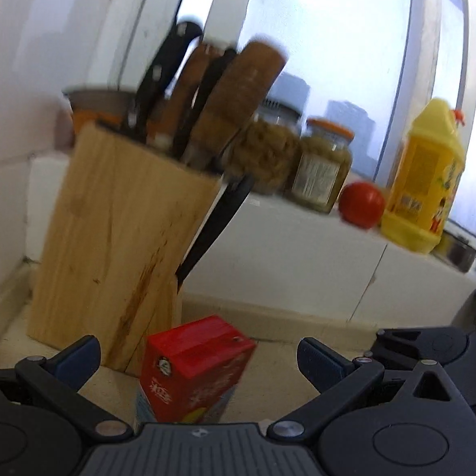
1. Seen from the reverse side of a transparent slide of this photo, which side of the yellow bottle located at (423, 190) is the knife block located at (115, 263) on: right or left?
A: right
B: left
A
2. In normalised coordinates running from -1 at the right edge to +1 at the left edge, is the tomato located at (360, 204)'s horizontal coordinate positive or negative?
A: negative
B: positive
A
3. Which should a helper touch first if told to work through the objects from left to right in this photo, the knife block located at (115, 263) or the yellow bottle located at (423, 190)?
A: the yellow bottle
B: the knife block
B
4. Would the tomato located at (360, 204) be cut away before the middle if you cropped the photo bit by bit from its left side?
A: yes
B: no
B
